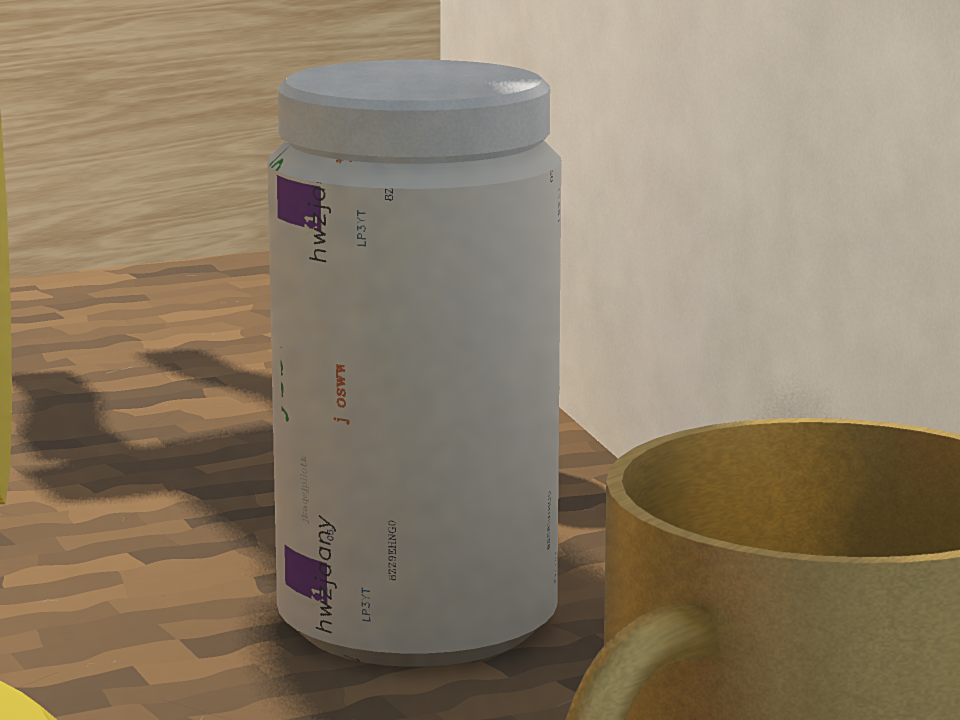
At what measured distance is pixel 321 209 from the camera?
602 mm

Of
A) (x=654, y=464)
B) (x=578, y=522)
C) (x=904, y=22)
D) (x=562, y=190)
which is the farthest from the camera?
(x=562, y=190)

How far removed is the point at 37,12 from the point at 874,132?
384.5 cm

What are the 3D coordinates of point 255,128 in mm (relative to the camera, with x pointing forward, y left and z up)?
(4662, 413, 426)

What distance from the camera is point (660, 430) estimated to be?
29.82 inches

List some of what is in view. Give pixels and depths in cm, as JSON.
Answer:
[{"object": "jar", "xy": [415, 358], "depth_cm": 60.5}]

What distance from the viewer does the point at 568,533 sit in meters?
0.73

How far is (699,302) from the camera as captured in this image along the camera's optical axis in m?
0.72

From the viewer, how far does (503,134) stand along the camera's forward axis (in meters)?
0.60

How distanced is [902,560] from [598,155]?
14.34 inches

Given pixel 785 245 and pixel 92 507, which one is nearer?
pixel 785 245

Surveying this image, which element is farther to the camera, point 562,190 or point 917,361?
point 562,190

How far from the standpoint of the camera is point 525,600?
0.64 metres

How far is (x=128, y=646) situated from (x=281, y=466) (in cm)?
6.2

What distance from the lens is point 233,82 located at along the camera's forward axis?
4.61 meters

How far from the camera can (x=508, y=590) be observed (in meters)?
0.63

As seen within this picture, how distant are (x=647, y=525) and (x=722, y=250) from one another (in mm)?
245

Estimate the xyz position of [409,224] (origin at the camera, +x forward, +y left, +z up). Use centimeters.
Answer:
(59.6, 1.7, 3.2)
